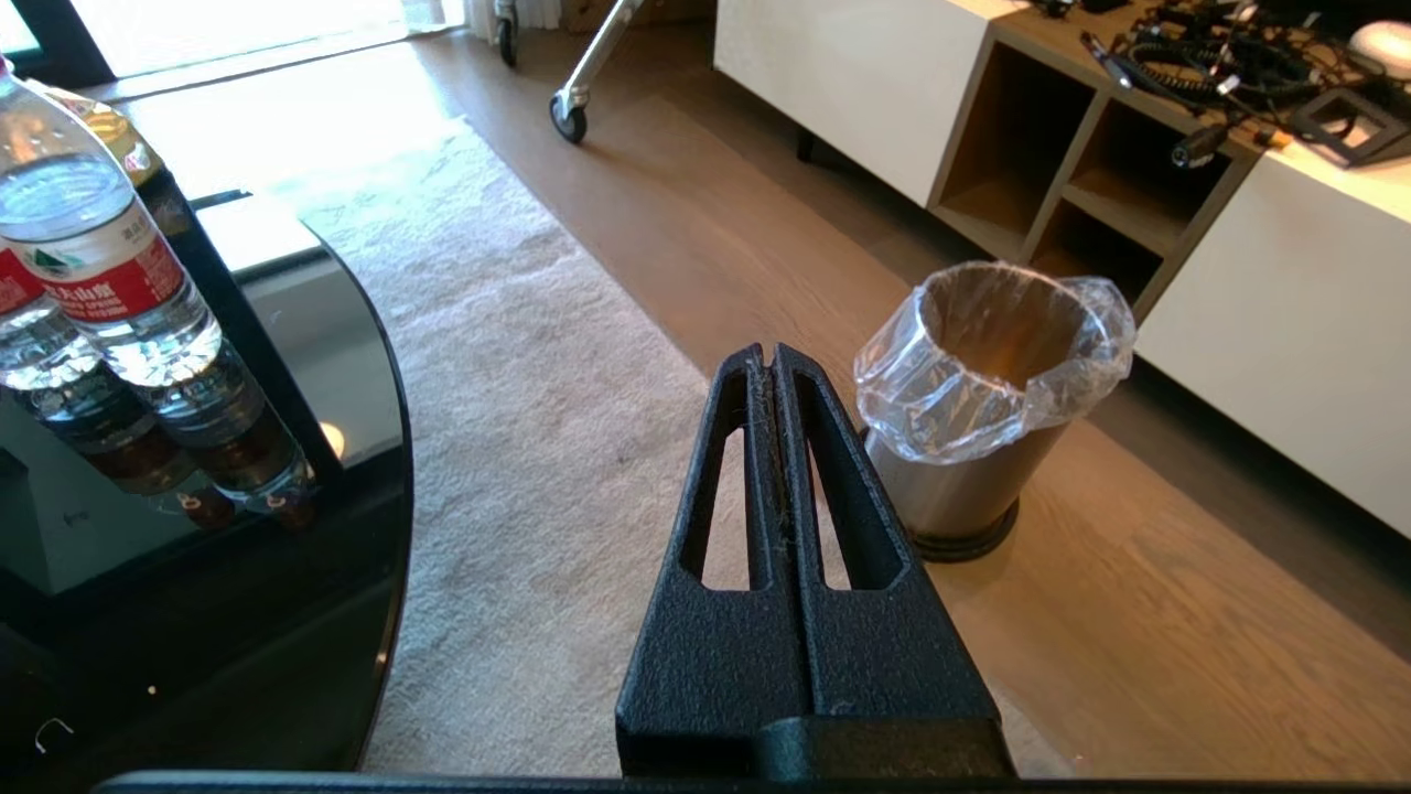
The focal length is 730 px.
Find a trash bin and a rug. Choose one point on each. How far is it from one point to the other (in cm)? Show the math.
Trash bin: at (997, 356), depth ≈ 85.2 cm
Rug: at (556, 393), depth ≈ 103.7 cm
Gap across the image ≈ 56.0 cm
Depth gap = 103.7 − 85.2 = 18.5 cm
Total distance = √(gap across the image² + depth gap²) = √(56.0² + 18.5²) = 59.0 cm
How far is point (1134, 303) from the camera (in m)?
1.011
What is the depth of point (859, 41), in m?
1.164
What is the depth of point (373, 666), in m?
0.356
